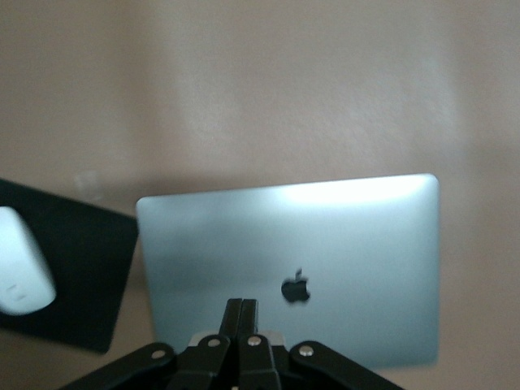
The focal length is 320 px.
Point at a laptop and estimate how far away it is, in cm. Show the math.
Position in the image: (336, 257)
Edges: (149, 290), (438, 267)
Span in pixels = √((438 − 149)² + (290 − 267)²) = 290 px
True span ≈ 30.2 cm
Depth = focal length × true span ÷ span in pixels = 320 × 30.2 ÷ 290 = 33.3 cm
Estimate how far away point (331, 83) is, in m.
0.306
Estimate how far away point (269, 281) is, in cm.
32.7
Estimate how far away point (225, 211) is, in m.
0.316
